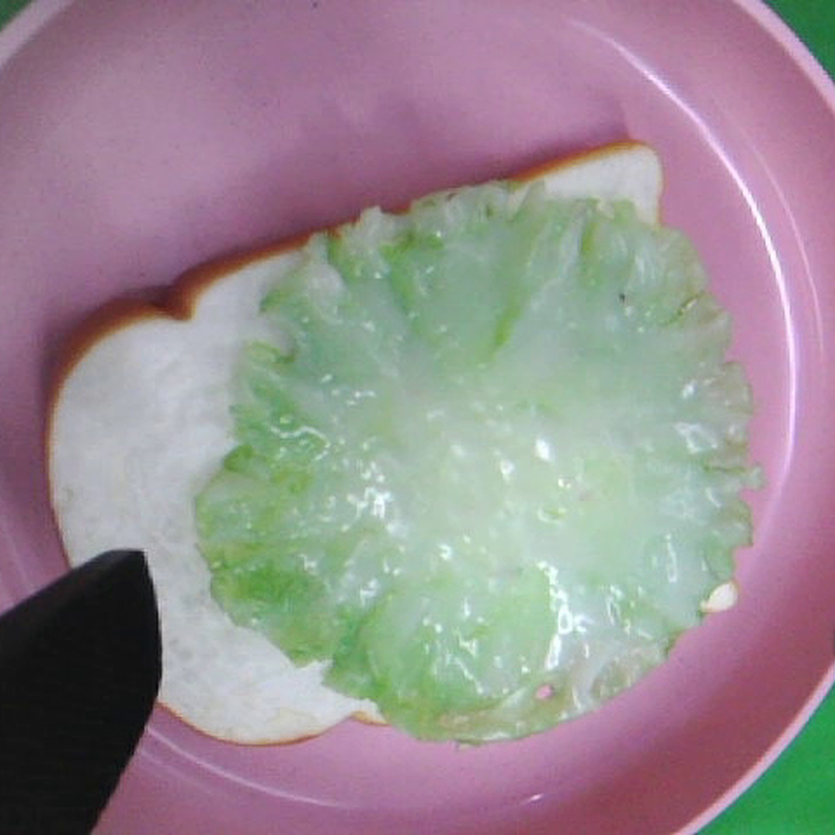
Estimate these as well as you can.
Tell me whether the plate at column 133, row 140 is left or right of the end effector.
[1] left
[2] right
[1]
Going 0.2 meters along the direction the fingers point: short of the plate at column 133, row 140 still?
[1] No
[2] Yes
[1]
